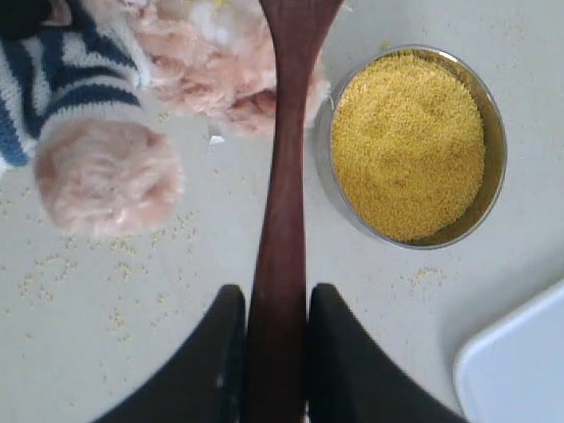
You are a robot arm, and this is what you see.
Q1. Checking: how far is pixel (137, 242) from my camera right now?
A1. 13.2 inches, roughly.

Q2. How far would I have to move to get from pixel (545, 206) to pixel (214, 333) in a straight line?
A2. It's about 17.5 inches.

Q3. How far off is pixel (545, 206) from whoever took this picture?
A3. 18.0 inches.

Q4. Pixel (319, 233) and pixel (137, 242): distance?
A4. roughly 5.2 inches

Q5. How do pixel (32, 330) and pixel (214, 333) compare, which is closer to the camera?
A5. It's pixel (214, 333).

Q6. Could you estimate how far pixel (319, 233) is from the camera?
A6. I'd say 15.0 inches.

